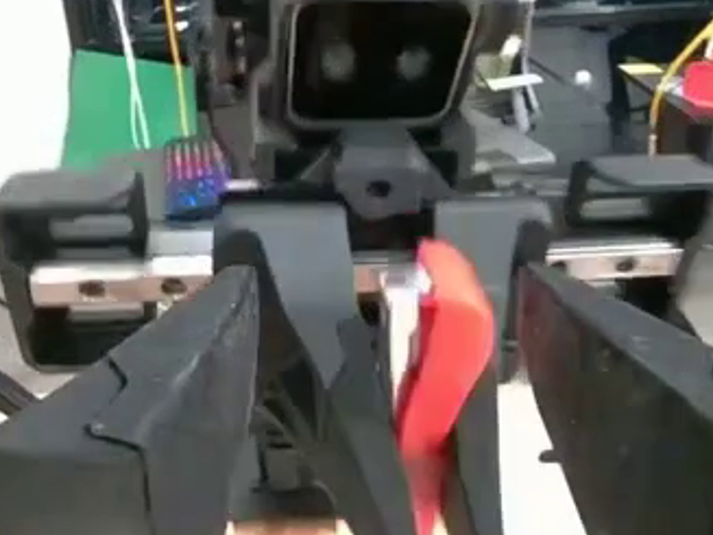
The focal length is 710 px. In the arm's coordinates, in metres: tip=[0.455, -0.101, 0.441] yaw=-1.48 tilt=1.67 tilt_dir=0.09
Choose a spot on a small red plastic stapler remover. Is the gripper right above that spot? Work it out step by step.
Small red plastic stapler remover: pixel (456, 330)
Spot straight below the gripper: (405, 509)
Error right in the image ≈ 0.011 m
Error up in the image ≈ 0.011 m
Image right, in the arm's axes = (cos(yaw), sin(yaw)) = (cos(-1.48), sin(-1.48)) = (0.091, -0.996)
Image up, in the arm's axes = (-sin(yaw), cos(yaw)) = (0.996, 0.091)
Move = error right · image right + error up · image up = 0.011 · (0.091, -0.996) + 0.011 · (0.996, 0.091) = (0.012, -0.010) m
Target = tip + move = (0.455, -0.101) + (0.012, -0.010) = (0.467, -0.111) m
Length of the move = √(0.012² + (-0.010)²) = 0.016 m
Lined up (within 0.02 m)? 0.016 < 0.02, so yes
